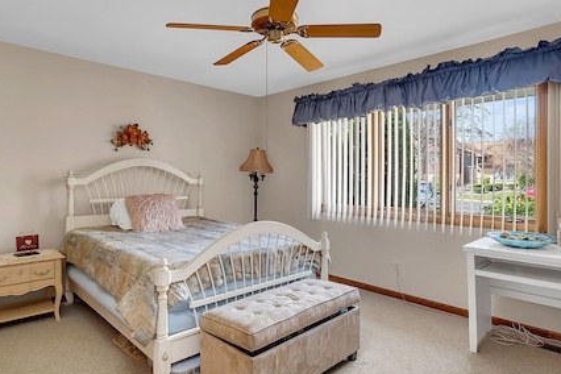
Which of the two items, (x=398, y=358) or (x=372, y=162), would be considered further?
(x=372, y=162)

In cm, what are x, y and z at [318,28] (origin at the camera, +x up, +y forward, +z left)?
(92, 204, -22)

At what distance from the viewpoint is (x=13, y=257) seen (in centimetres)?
308

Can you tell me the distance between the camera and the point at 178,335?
82.6 inches

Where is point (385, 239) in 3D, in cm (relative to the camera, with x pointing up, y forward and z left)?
(-57, 381, -115)

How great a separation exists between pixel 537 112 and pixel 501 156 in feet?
1.38

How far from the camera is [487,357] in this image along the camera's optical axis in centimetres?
247

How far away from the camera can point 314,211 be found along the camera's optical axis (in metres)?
4.52

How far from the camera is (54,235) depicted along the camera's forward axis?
360cm

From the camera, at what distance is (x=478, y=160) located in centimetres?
308

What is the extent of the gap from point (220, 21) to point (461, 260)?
2933 millimetres

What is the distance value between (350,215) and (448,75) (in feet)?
5.87

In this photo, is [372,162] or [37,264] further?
[372,162]

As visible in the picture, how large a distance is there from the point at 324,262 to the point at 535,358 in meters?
1.63

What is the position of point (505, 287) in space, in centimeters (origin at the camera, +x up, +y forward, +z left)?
(-77, 264, -172)

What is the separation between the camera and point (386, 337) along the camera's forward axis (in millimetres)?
2814

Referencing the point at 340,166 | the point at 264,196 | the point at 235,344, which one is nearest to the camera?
the point at 235,344

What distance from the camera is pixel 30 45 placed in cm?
338

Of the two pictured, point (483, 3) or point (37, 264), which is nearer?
point (483, 3)

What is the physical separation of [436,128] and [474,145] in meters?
0.40

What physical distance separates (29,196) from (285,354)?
9.80ft

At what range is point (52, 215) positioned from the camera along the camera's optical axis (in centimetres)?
359

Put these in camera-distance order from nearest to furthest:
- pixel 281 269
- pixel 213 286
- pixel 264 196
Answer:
pixel 213 286, pixel 281 269, pixel 264 196
